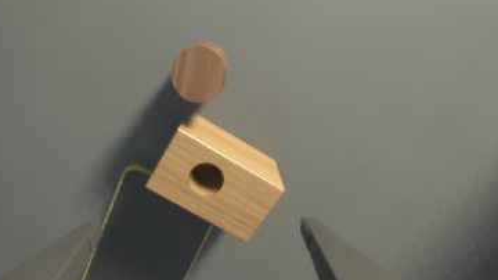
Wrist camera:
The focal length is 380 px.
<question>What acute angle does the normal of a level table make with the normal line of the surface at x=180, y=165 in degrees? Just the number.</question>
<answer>0</answer>
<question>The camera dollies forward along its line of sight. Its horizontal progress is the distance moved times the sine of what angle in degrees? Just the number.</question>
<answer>16</answer>
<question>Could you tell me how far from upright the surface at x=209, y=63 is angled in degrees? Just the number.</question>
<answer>90</answer>
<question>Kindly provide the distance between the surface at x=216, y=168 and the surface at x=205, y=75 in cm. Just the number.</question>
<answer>6.5</answer>
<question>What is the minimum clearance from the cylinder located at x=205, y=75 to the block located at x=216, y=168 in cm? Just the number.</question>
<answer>1.6</answer>
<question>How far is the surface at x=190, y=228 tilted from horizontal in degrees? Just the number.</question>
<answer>0</answer>
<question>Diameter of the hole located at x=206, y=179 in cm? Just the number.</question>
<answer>2.0</answer>
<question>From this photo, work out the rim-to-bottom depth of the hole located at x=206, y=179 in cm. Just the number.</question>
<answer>2.5</answer>
